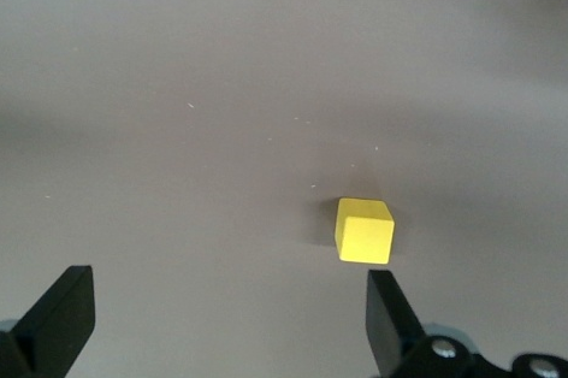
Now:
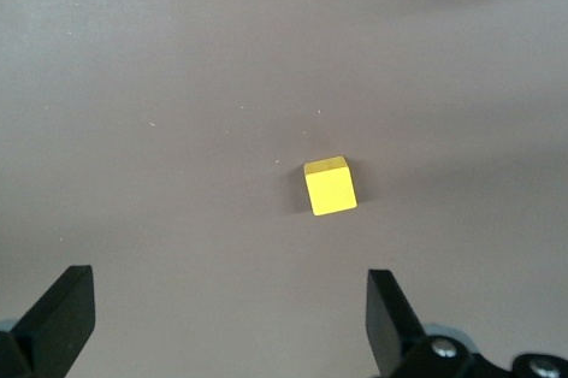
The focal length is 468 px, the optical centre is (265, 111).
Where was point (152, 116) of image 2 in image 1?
[193, 95]
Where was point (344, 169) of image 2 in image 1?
[389, 223]
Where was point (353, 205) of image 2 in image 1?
[384, 261]
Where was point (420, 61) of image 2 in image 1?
[501, 130]
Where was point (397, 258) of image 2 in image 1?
hidden
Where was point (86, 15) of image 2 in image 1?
out of view
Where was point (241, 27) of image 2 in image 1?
[326, 30]
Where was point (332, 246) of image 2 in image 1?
[339, 287]
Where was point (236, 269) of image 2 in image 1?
[230, 281]
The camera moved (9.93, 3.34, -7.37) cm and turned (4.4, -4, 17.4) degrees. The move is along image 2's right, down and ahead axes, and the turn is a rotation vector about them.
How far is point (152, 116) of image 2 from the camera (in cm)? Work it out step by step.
Match in image 1: (193, 95)
Lens distortion: small
Corrected for the turn = (193, 95) rotated by (-4.4, 4, -17.4) degrees = (229, 148)
Parallax in x = 229 - 152 = 77 px
Pixels from centre = 229 - 265 = -36 px
Depth = (focal length * move right - pixels from centre * move ahead) / parallax = (468 * 9.93 - (-36) * (-7.37)) / 77 = (4647.24 - 265.32) / 77 = 4381.92 / 77 = 56.9 cm
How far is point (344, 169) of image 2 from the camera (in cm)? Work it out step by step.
Match in image 1: (389, 223)
Lens distortion: small
Corrected for the turn = (389, 223) rotated by (-4.4, 4, -17.4) degrees = (462, 215)
Parallax in x = 462 - 344 = 118 px
Pixels from centre = 462 - 265 = 197 px
Depth = (focal length * move right - pixels from centre * move ahead) / parallax = (468 * 9.93 - 197 * (-7.37)) / 118 = (4647.24 - (-1451.89)) / 118 = 6099.13 / 118 = 51.7 cm
